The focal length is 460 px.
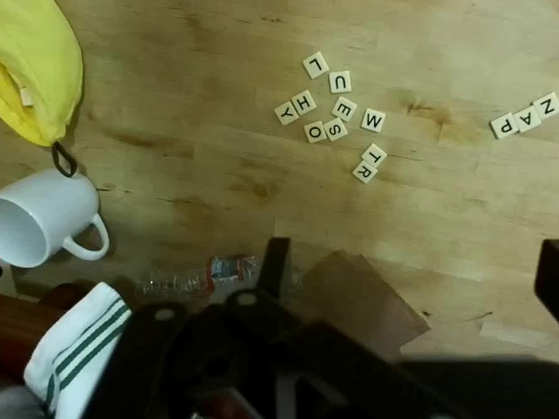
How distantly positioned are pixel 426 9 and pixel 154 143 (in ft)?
1.01

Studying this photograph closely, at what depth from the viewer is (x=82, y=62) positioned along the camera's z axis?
488mm

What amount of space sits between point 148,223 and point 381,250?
0.28 metres

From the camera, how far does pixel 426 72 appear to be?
398 mm

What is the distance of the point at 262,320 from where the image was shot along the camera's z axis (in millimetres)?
107

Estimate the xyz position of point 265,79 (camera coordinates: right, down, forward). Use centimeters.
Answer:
(-1.3, -12.5, 44.5)

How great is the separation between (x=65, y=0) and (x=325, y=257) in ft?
1.21

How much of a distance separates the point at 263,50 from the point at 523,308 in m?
0.38

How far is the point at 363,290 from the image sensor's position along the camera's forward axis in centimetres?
51.8

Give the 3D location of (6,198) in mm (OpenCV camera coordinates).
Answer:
(-259, -10, 467)

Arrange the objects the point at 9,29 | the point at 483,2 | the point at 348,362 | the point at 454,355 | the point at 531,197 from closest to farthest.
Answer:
the point at 348,362
the point at 483,2
the point at 531,197
the point at 9,29
the point at 454,355

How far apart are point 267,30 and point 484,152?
23.2 cm

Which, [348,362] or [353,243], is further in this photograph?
[353,243]

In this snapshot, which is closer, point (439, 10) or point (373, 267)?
point (439, 10)

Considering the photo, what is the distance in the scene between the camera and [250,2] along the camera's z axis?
41.7cm

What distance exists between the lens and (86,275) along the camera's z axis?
64.0 cm

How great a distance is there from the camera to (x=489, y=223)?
0.44m

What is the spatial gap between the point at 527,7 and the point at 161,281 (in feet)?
1.64

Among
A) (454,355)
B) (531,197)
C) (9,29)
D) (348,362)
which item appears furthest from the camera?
(454,355)

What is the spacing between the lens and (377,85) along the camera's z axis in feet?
1.36

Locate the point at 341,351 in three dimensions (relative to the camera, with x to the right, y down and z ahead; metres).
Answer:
(0.012, 0.027, 0.087)

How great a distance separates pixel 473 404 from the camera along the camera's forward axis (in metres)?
0.08

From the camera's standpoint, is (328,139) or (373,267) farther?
(373,267)
